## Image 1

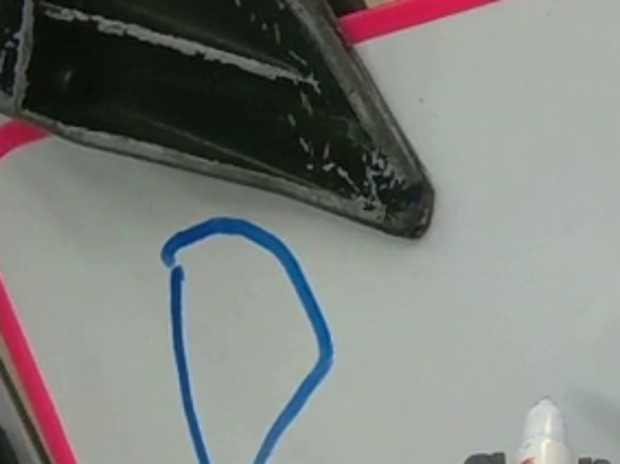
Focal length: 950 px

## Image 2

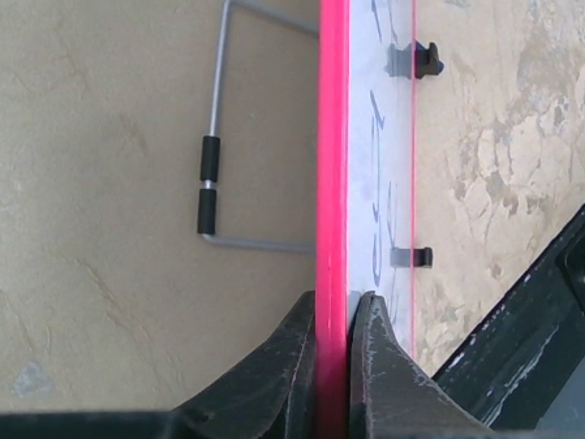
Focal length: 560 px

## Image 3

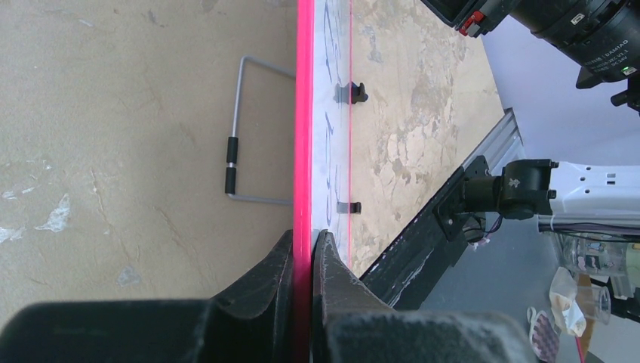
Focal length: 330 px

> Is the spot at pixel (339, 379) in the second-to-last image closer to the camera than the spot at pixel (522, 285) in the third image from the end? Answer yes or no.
yes
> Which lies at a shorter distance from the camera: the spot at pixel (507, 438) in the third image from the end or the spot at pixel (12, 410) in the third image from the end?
the spot at pixel (507, 438) in the third image from the end
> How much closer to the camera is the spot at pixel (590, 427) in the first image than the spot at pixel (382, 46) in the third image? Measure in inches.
11.7 inches
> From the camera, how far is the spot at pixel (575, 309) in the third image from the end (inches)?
7.5 inches
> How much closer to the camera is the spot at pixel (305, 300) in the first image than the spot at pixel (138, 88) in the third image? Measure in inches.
2.8 inches
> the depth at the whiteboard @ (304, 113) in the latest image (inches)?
4.4 inches
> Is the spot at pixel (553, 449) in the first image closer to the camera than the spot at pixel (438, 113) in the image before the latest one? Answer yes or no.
yes
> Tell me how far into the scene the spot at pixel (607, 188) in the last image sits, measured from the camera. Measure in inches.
16.5 inches
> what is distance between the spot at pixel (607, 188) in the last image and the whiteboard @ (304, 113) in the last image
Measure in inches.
19.2 inches
